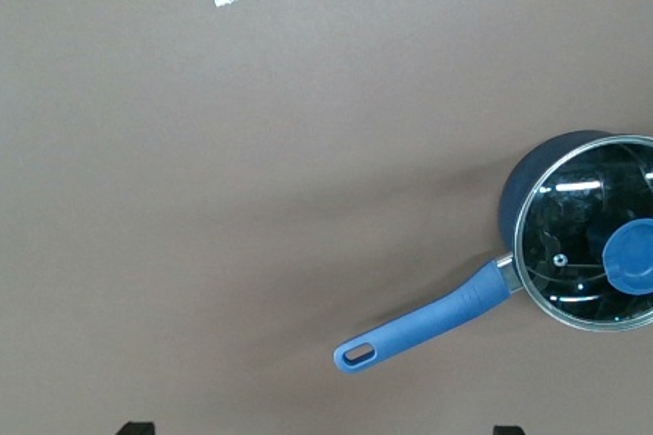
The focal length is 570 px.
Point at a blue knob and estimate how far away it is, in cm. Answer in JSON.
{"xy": [640, 257], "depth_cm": 42.9}
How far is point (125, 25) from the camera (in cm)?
50.5
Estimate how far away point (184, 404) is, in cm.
60.5
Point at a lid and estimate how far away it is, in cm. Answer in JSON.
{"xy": [616, 225], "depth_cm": 45.1}
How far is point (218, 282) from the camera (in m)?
0.569
